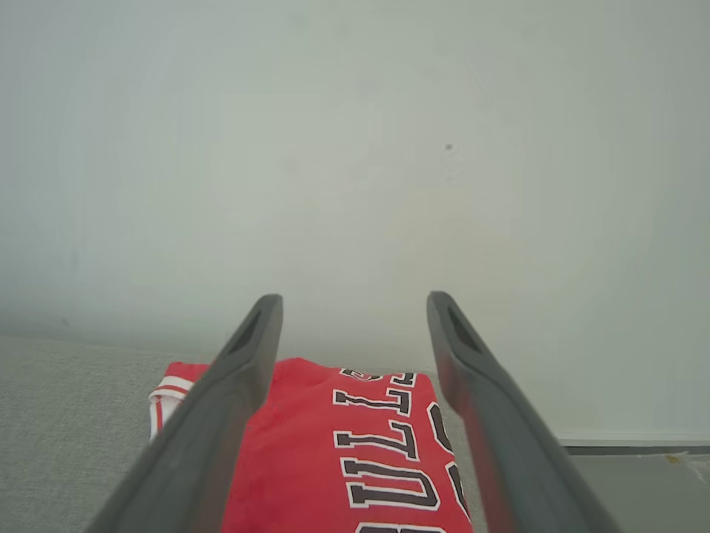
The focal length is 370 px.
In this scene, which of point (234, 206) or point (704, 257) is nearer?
point (234, 206)

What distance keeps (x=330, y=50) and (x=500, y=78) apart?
0.523 feet

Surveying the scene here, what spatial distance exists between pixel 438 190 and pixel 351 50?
0.158 metres

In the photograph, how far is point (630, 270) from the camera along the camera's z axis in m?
0.459

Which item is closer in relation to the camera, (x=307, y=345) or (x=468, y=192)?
(x=468, y=192)

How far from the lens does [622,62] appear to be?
0.346 meters

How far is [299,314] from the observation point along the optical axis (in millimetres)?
464

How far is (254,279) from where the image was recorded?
0.437m

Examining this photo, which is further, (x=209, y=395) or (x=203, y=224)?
(x=203, y=224)

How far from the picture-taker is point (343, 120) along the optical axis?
0.361m

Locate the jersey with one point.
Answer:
[367,461]

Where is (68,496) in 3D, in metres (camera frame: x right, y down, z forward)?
(-0.172, 0.137, 0.204)

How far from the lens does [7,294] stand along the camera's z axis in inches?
16.59

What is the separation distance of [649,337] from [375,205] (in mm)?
482

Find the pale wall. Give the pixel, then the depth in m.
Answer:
(367, 149), 0.375 m

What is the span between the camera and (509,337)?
1.654 feet

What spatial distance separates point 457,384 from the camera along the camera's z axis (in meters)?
0.082

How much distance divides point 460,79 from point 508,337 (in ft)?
1.110

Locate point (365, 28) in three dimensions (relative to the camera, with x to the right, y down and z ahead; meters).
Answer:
(0.008, -0.204, 0.325)
